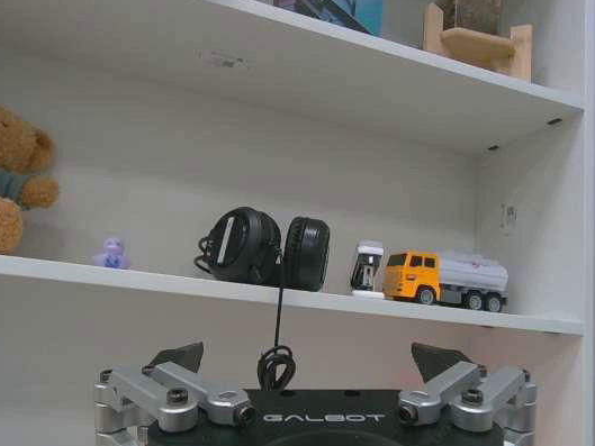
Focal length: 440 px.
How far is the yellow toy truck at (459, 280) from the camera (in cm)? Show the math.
Real span ≈ 20.3 cm
Endpoints: (385, 273), (507, 286)
Span in the image = √((507 - 385)² + (286 - 273)²) = 123 px
Distance = focal length × real span / span in the image = 440 × 20.3 / 123 = 72.6 cm
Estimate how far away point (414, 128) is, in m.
0.80
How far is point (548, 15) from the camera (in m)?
0.77
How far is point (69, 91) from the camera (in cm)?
68.0
